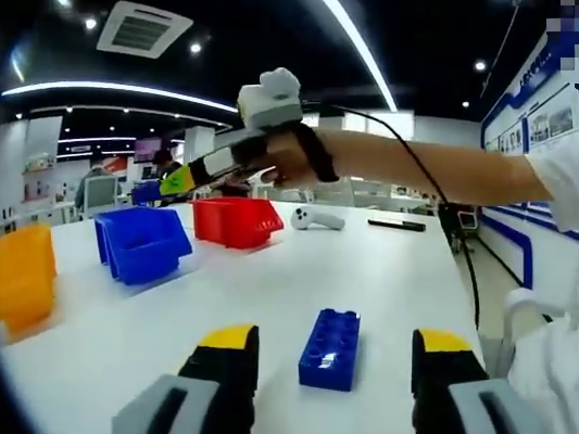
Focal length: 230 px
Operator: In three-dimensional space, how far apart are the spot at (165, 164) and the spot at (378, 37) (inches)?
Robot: Just about 115.4in.
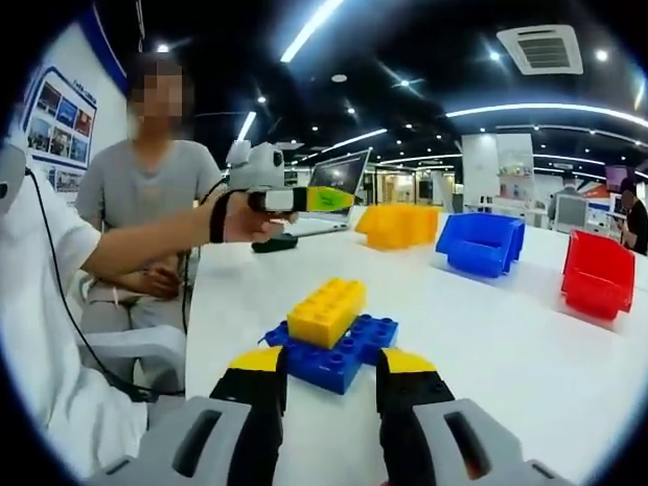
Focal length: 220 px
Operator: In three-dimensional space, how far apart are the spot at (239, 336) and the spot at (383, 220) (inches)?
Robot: Just about 13.6in.
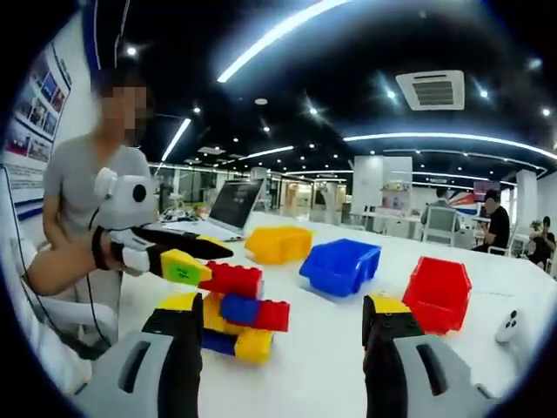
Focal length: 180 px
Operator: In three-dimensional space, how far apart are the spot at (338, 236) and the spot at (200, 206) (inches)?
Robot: Just about 33.6in.
